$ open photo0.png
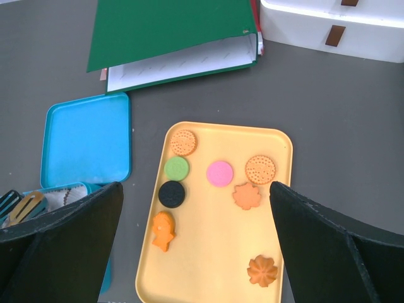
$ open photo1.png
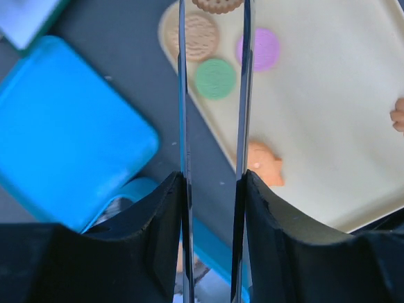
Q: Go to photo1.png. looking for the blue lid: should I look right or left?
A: left
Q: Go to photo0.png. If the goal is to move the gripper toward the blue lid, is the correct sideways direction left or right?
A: left
